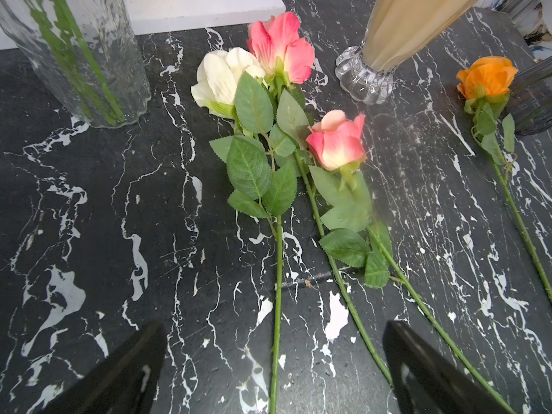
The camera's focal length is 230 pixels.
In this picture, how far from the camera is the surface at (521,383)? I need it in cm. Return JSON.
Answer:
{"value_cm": 26.6}
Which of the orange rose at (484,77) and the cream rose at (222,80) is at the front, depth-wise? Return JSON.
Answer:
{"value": "cream rose"}
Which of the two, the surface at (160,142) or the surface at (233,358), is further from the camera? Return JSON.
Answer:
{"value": "surface at (160,142)"}
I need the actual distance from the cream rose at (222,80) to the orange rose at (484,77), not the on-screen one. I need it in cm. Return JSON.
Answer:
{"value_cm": 40.4}
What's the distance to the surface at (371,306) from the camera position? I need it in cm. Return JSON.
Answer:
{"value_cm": 24.6}
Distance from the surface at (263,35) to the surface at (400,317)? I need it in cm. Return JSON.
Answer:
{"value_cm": 32.7}
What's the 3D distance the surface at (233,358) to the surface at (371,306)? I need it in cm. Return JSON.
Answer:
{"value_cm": 14.6}
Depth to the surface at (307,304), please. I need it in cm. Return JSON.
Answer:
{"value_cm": 22.9}
